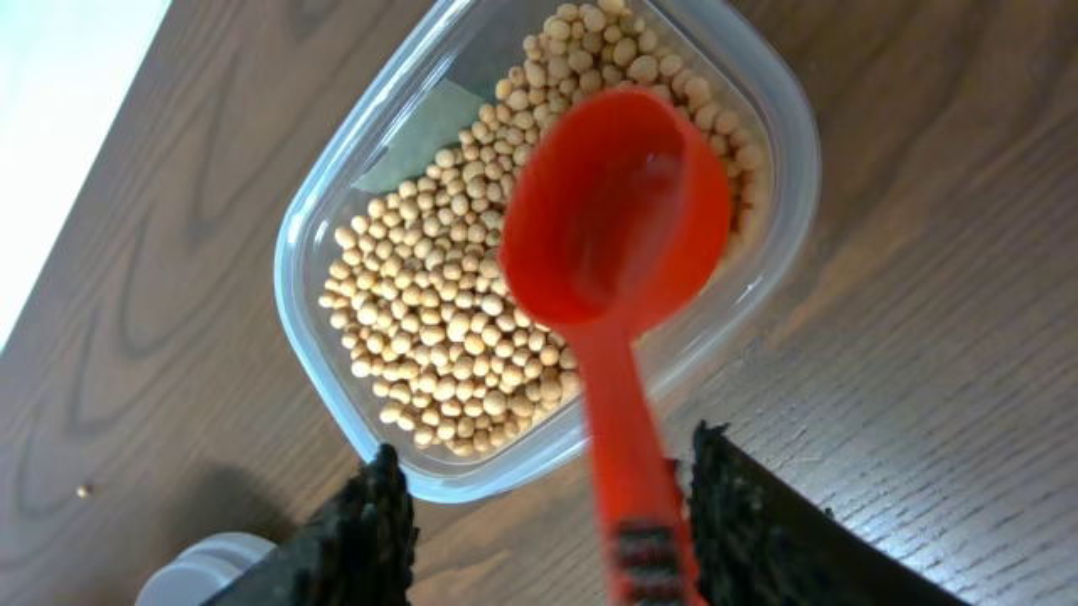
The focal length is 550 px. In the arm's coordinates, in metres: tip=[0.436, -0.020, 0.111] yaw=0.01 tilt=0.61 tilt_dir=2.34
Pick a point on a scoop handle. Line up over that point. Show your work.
Scoop handle: at (612, 386)
Where the gripper would land: (675, 393)
Offset right in the image ≈ 0.004 m
Offset up in the image ≈ 0.016 m
Image right, in the arm's axes = (cos(yaw), sin(yaw)) = (cos(0.01), sin(0.01)) = (1.000, 0.010)
Image up, in the arm's axes = (-sin(yaw), cos(yaw)) = (-0.010, 1.000)
Move = offset right × image right + offset up × image up = 0.004 × (1.000, 0.010) + 0.016 × (-0.010, 1.000) = (0.004, 0.016) m
New position = tip + move = (0.436, -0.020) + (0.004, 0.016) = (0.440, -0.004) m
Distance to move = √(0.004² + 0.016²) = 0.016 m
Lined up before moving (within 0.02 m)? 0.016 < 0.02, so yes
